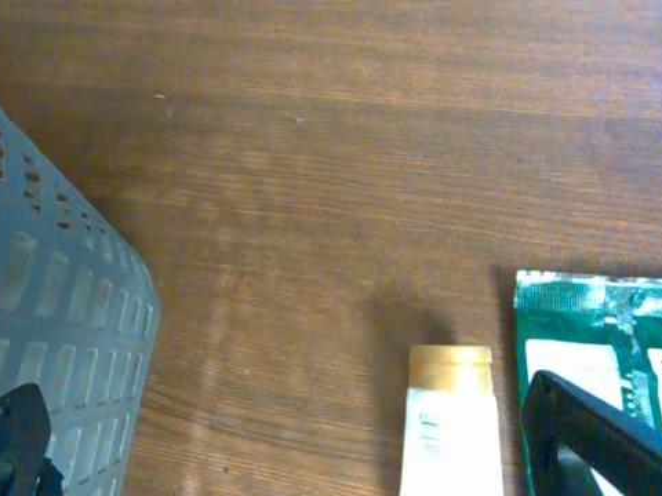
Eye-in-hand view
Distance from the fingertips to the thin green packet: twenty-nine centimetres.
